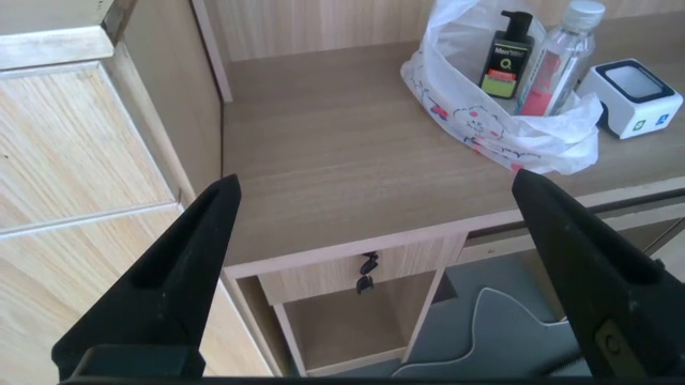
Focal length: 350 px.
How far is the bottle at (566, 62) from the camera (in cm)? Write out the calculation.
Physical size ≈ 5.2 cm
Opposite edges: (541, 50), (582, 69)
Apparent size = sqrt((582 - 541)^2 + (69 - 50)^2) = 45 px
Distance from the camera = focal length * physical size / apparent size = 350 * 5.2 / 45 = 40.4 cm
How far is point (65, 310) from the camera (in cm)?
37.9
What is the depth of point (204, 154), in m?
0.393
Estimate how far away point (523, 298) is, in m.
1.105
